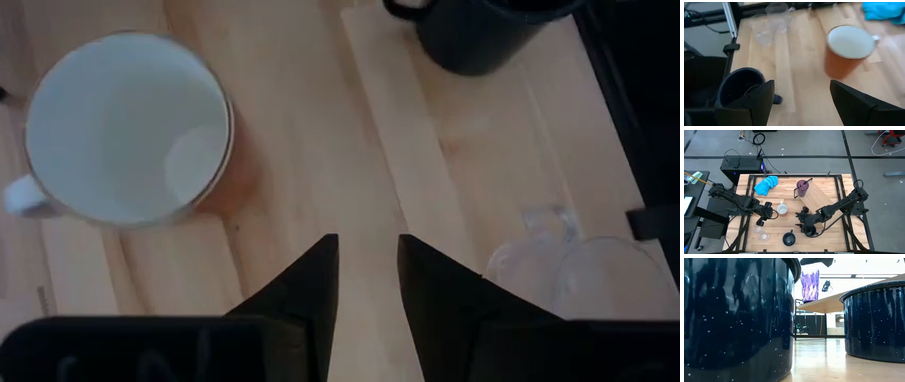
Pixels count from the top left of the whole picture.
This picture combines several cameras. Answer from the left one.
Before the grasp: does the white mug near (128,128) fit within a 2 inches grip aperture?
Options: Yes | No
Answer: No
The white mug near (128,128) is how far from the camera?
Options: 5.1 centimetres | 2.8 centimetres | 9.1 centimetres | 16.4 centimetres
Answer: 16.4 centimetres
